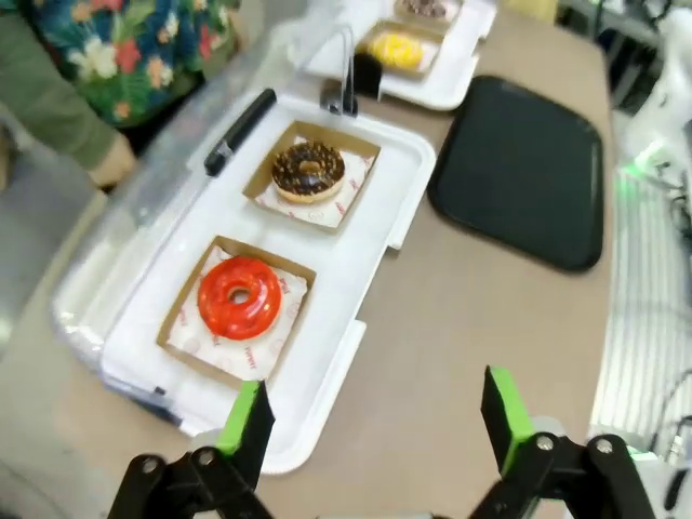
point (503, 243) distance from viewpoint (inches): 18.8
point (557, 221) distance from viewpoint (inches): 19.6
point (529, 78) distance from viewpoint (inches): 25.4
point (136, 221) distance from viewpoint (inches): 10.2
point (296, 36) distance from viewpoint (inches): 14.7
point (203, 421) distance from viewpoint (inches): 14.1
